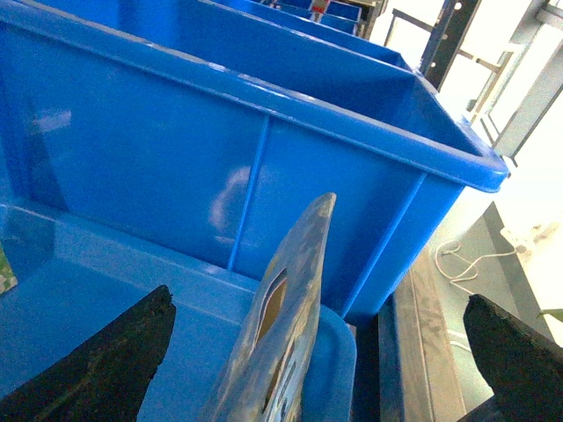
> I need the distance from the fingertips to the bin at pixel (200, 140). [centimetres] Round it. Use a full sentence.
The bin at pixel (200, 140) lies roughly 16 centimetres from the fingertips.
